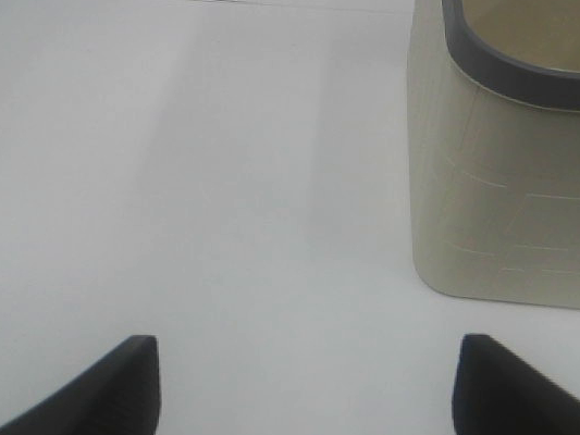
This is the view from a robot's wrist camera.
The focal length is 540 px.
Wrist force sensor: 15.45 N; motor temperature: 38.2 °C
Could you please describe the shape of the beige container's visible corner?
Smoothly rounded
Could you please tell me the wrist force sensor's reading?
The wrist force sensor reads 15.45 N.
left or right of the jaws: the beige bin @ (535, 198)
Right.
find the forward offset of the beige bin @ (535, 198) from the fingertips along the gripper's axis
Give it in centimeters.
19.0 centimeters.
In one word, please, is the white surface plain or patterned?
Plain
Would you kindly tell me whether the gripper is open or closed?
The gripper is open.
